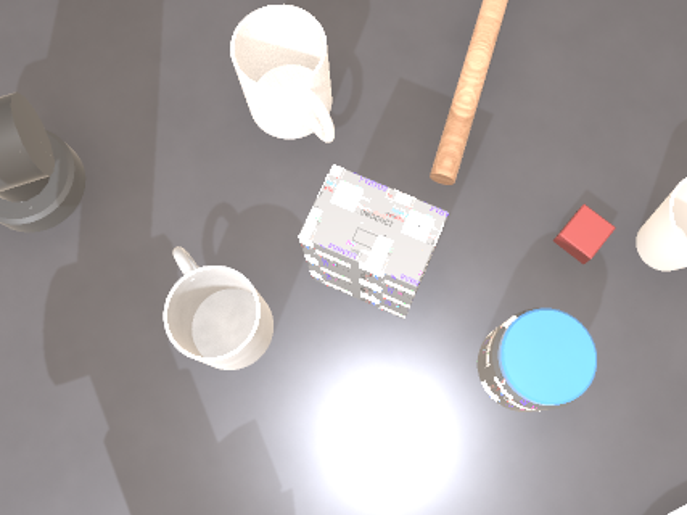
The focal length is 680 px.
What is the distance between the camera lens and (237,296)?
2.108 feet

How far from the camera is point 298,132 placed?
671 millimetres

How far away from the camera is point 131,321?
25.35 inches

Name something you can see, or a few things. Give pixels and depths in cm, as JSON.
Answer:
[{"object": "hammer", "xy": [486, 32], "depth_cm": 67.8}, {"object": "mug", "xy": [283, 60], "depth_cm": 69.0}, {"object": "jar", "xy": [538, 361], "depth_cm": 52.5}]

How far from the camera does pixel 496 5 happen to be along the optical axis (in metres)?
0.69

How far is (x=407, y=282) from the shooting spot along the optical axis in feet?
1.61

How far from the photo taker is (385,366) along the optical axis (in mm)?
627

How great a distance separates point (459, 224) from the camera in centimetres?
65.7
